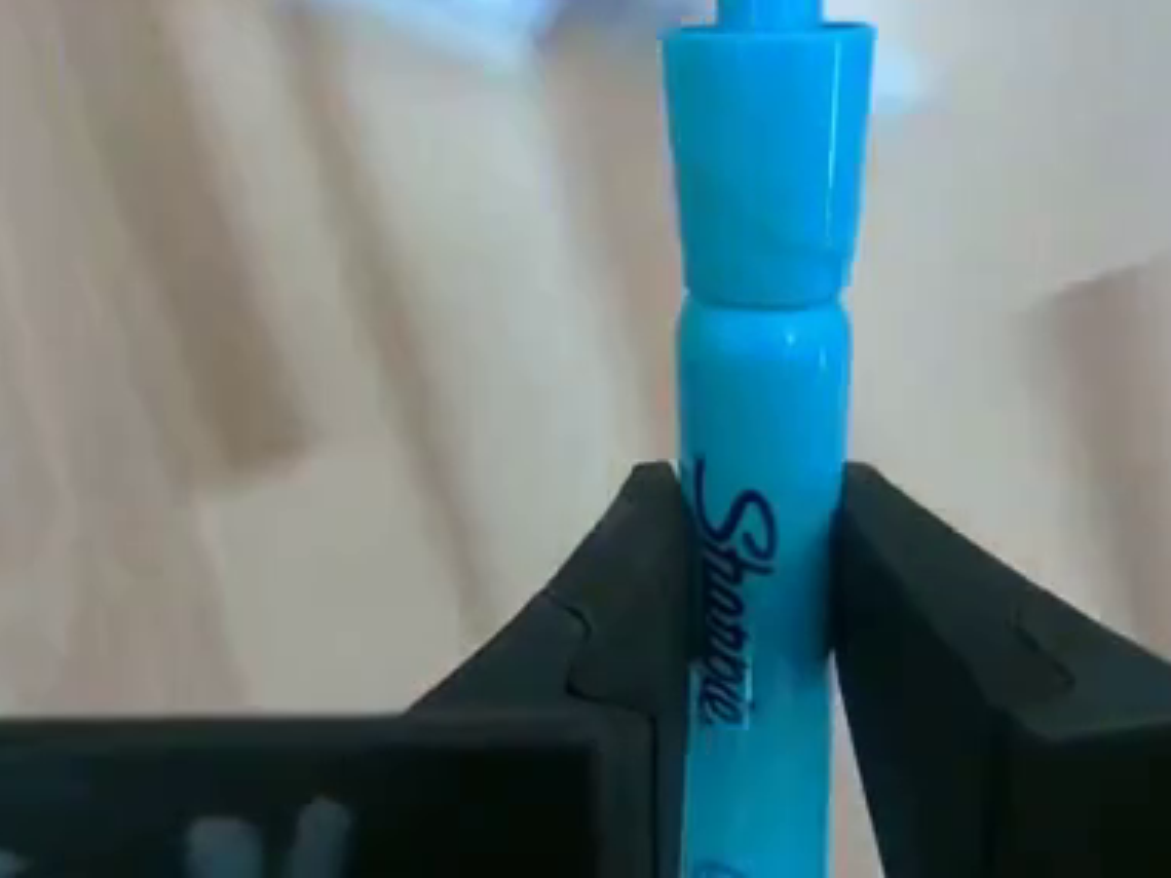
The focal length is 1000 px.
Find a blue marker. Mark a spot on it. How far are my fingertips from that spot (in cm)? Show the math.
Where the fingertips would meet: pixel (752, 500), depth ≈ 10.9 cm
Blue marker: pixel (762, 72), depth ≈ 7.5 cm
Ahead = object depth − fingertip depth = 7.5 − 10.9 = -3.4 cm
Right of the fingertips ≈ -0.2 cm
Down from the fingertips ≈ -3.8 cm
Total distance = √(ahead² + right² + down²) = √((-3.4)² + (-0.2)² + (-3.8)²) = 5.1 cm
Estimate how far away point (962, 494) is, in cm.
21.5
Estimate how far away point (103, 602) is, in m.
0.19
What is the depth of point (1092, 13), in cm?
21.2
